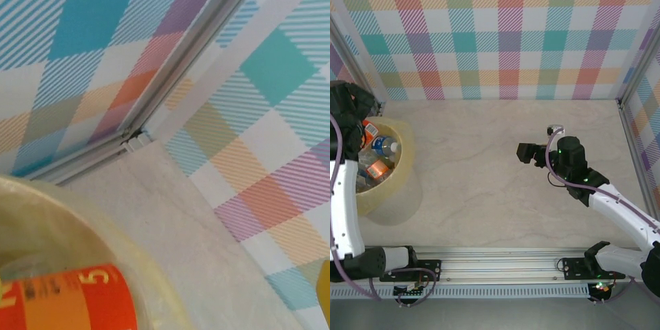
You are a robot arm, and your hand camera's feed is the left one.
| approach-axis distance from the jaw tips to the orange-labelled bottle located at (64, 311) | 3.2 cm |
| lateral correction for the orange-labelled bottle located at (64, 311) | left |
